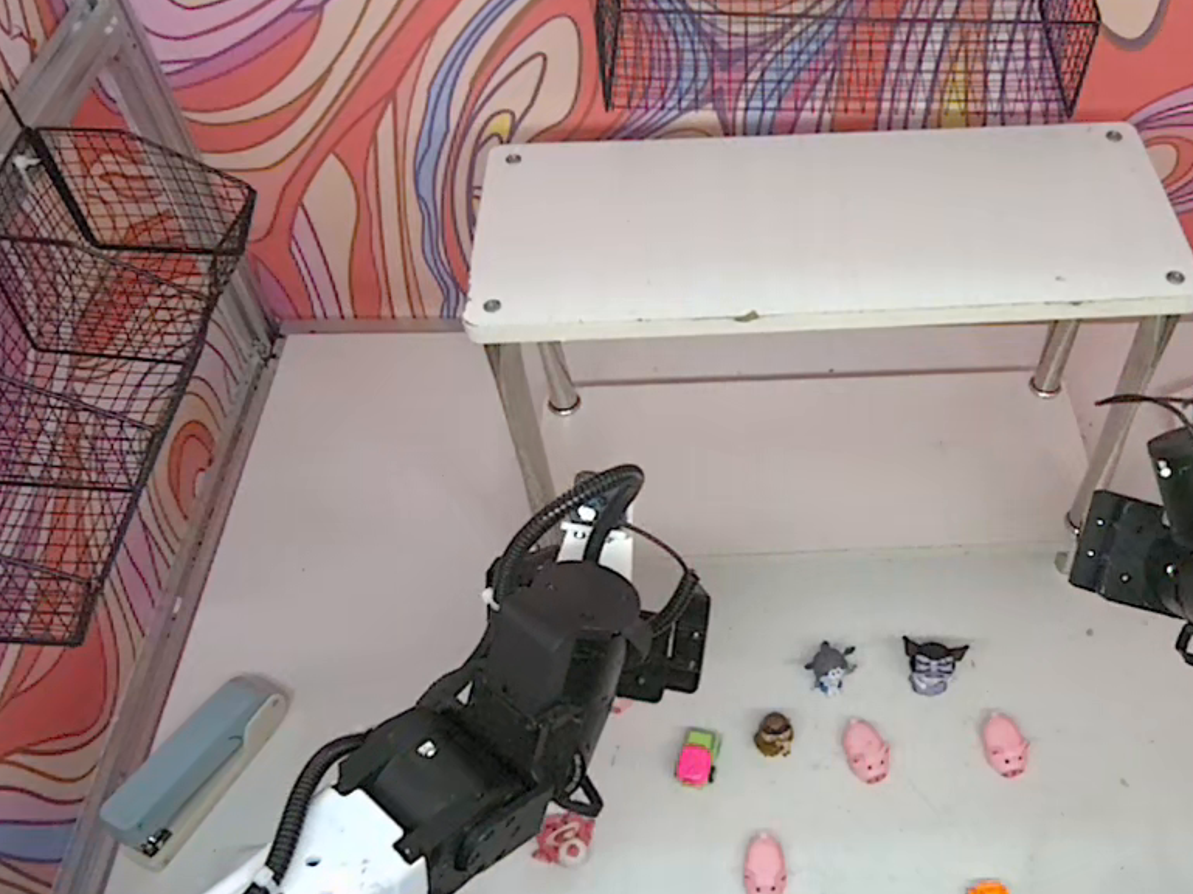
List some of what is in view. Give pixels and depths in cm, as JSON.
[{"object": "pink green toy car", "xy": [695, 756], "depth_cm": 89.8}, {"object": "grey stapler", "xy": [204, 758], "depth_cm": 87.0}, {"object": "dark purple figure toy", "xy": [931, 663], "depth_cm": 91.8}, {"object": "grey shark toy", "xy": [829, 666], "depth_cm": 93.7}]
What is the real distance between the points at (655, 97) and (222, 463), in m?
0.58
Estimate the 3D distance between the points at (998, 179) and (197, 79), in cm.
72.1
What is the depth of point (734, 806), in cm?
89.9
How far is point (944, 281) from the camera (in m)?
0.78
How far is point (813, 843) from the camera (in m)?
0.88
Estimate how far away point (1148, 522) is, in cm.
72.2
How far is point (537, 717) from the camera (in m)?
0.57
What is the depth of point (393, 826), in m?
0.52
